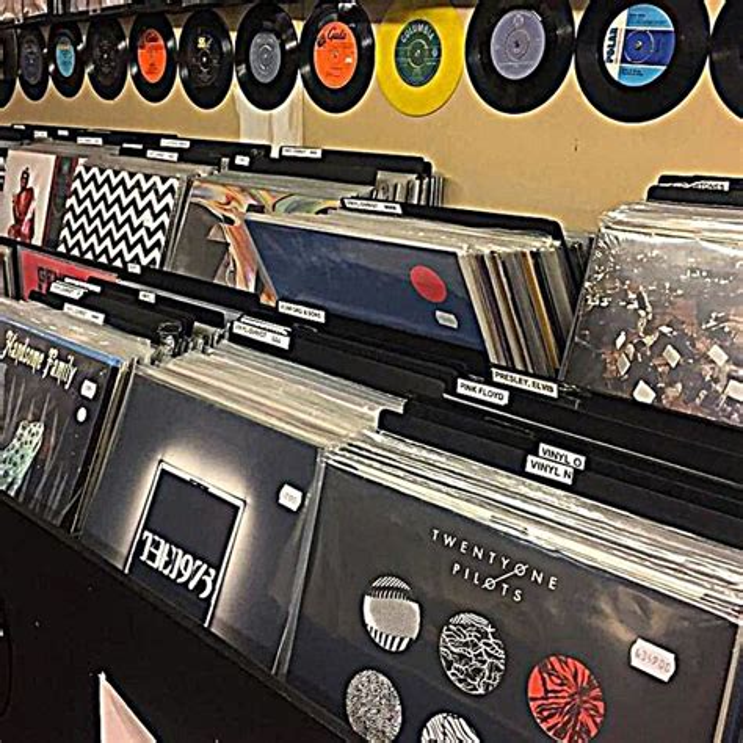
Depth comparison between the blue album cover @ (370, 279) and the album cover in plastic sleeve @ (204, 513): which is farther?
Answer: The blue album cover.
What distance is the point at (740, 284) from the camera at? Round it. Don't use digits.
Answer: One hundred sixty centimetres.
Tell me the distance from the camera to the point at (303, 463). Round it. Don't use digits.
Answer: One hundred forty-eight centimetres.
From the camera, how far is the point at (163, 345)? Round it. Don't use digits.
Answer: One hundred seventy-two centimetres.
